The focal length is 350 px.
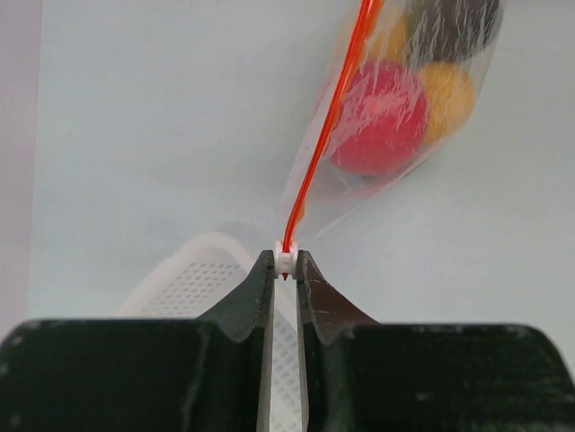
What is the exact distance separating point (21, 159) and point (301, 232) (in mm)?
417

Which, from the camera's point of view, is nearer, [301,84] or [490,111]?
[490,111]

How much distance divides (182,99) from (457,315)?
380 mm

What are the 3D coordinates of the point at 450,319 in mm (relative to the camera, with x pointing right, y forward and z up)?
(157, 338, -101)

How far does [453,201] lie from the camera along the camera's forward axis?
13.24 inches

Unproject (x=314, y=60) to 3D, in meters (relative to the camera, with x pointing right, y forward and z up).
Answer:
(0.028, 0.373, 0.163)

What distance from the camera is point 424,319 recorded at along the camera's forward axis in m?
0.34

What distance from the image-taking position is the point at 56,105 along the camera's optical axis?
477 millimetres

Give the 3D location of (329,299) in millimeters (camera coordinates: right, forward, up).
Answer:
(11, 94, -23)

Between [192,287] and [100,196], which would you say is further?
[100,196]

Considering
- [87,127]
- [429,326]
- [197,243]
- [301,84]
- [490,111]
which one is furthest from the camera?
[87,127]

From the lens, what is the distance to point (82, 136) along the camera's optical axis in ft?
1.52

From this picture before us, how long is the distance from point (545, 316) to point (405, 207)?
0.522 feet

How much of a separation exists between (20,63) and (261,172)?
38.7 centimetres

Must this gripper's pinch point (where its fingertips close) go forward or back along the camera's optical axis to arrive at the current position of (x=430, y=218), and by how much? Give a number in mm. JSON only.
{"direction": "forward", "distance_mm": 193}

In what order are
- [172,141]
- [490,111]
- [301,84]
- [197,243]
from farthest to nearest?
[172,141], [301,84], [490,111], [197,243]

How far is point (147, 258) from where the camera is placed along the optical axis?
0.43 m

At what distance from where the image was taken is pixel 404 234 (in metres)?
0.35

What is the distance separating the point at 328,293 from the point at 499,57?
1.108 feet

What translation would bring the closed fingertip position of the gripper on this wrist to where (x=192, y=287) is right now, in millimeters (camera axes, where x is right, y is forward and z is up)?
(-96, 206, -56)

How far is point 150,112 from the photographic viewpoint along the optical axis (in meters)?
0.43

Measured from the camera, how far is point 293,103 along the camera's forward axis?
1.242ft

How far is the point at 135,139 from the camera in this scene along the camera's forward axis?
43.6 centimetres

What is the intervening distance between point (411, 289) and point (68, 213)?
0.44 metres

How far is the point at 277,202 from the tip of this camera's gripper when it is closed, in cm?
23.8

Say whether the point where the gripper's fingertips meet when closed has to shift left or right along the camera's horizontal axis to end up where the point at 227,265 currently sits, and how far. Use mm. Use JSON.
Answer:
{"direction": "left", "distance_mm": 60}

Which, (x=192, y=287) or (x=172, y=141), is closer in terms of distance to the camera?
(x=192, y=287)
